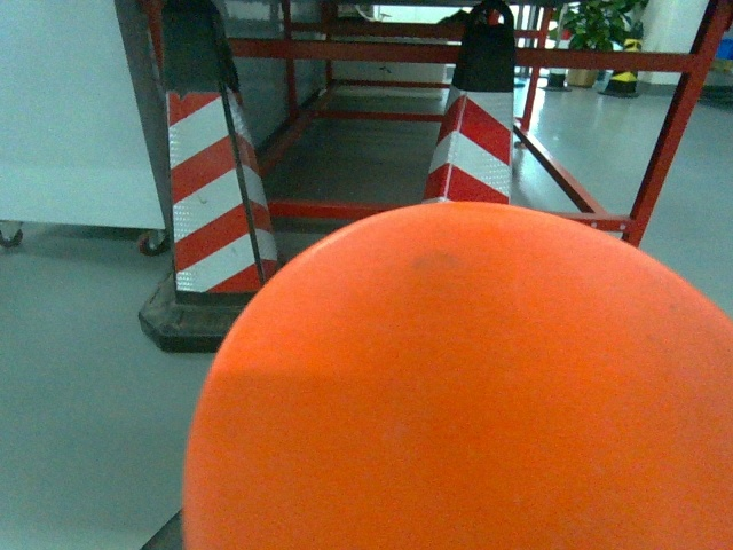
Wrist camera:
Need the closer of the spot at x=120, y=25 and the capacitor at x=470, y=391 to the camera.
capacitor at x=470, y=391
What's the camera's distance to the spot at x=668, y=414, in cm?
6.9
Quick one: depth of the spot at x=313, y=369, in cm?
7.6
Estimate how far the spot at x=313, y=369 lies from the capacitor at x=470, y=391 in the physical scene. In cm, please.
2.5
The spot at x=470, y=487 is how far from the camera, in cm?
6.3
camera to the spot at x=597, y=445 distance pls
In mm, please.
66
